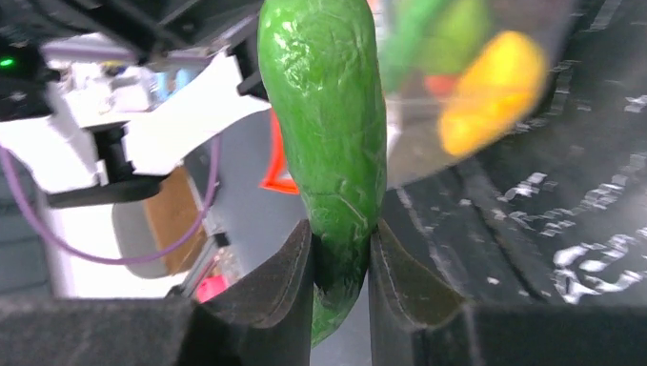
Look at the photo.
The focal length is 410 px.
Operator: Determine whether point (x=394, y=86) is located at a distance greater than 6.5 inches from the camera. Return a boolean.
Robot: True
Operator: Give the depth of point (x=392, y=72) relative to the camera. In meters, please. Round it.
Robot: Approx. 0.26 meters
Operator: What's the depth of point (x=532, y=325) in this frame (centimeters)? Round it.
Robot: Approx. 3 centimeters
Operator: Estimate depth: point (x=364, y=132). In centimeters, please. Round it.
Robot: Approx. 10 centimeters
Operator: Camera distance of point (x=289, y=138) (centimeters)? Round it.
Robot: Approx. 10 centimeters
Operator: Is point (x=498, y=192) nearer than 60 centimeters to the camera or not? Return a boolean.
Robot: True
